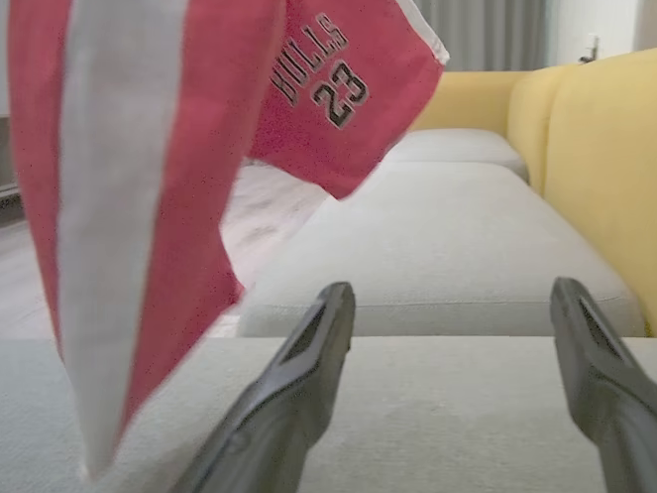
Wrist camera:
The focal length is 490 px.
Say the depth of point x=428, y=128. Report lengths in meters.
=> In camera coordinates, point x=428, y=128 has a depth of 2.747 m.
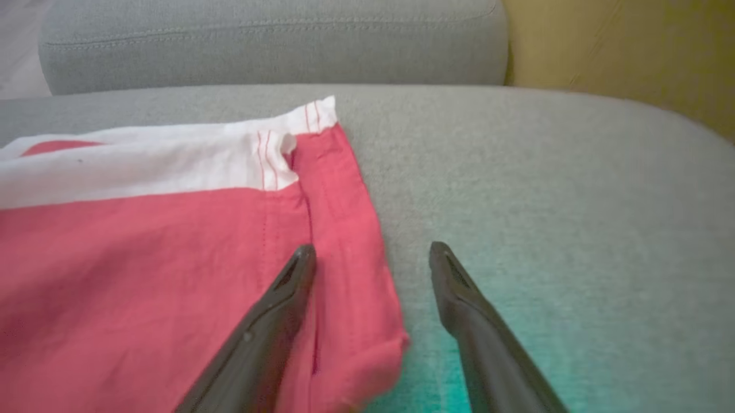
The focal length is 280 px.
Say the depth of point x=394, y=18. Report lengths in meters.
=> In camera coordinates, point x=394, y=18 has a depth of 0.283 m.
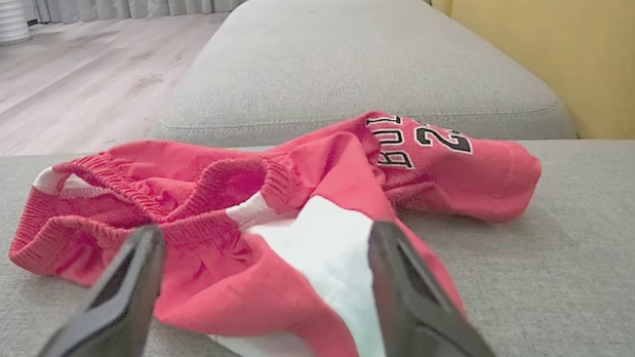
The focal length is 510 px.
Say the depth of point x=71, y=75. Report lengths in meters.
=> In camera coordinates, point x=71, y=75 has a depth of 2.224 m.
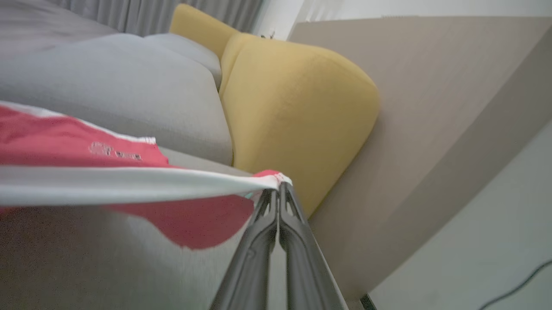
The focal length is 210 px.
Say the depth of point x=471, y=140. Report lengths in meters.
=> In camera coordinates, point x=471, y=140 has a depth of 0.447 m.
